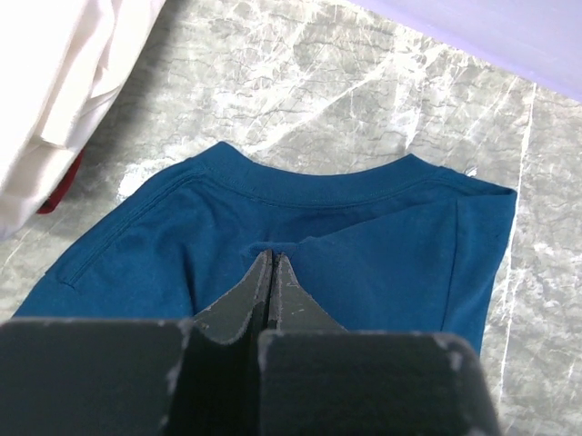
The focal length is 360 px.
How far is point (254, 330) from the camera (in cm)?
7.4
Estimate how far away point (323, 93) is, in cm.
26.2
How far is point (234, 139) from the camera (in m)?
0.253
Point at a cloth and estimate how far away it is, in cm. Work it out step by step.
Position in the image: (395, 245)
Edges: (95, 226), (501, 256)
Span in pixels = sqrt((501 - 95)**2 + (256 - 226)**2) = 407 px
True span ~ 29.0 cm
Distance = focal length * true span / span in pixels = 360 * 29.0 / 407 = 25.7 cm
